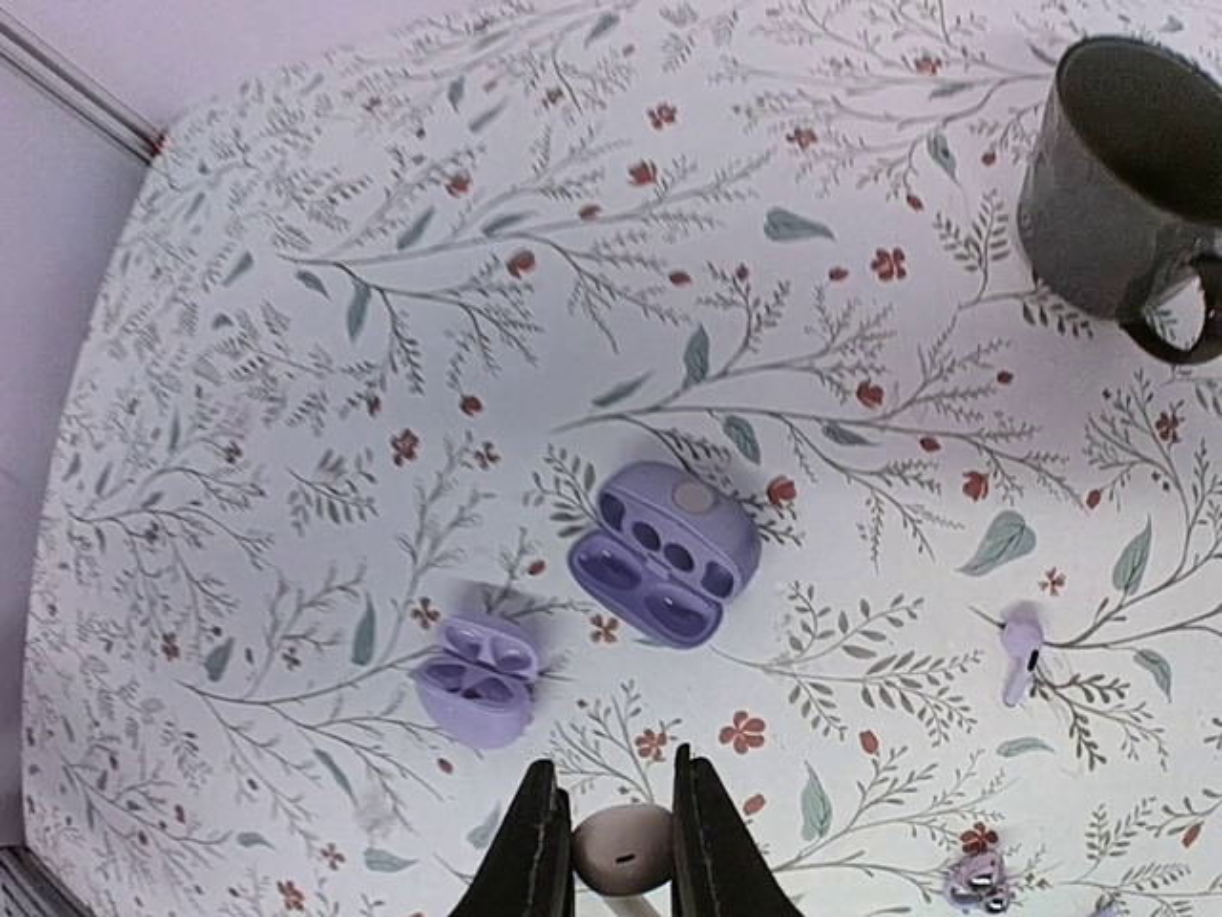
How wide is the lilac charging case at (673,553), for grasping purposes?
5.9 cm
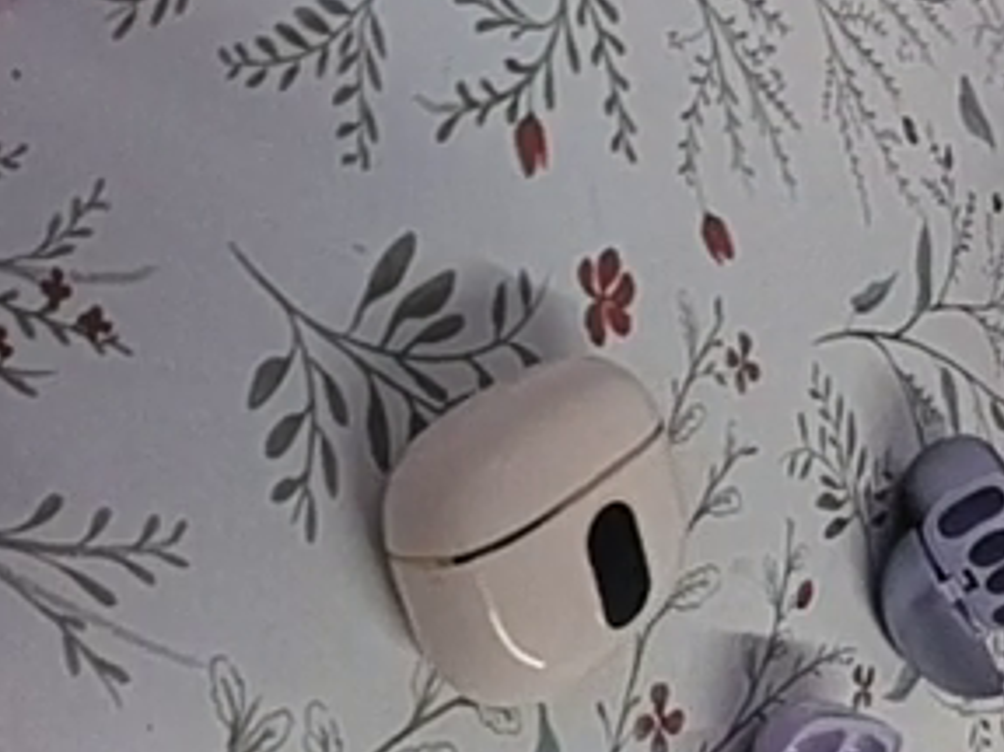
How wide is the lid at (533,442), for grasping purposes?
2.0 cm
